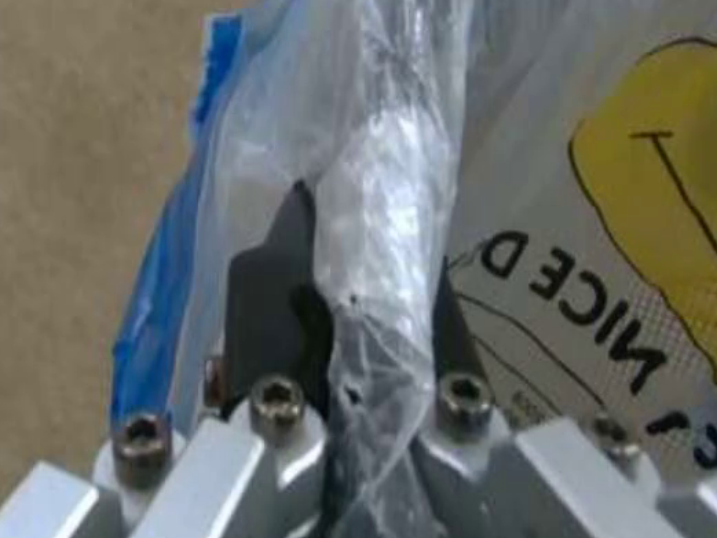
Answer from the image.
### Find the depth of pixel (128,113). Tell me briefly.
From the viewpoint of this photo, pixel (128,113) is 429 mm away.

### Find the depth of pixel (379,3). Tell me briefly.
From the viewpoint of this photo, pixel (379,3) is 122 mm away.

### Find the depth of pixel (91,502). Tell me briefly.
From the viewpoint of this photo, pixel (91,502) is 78 mm away.

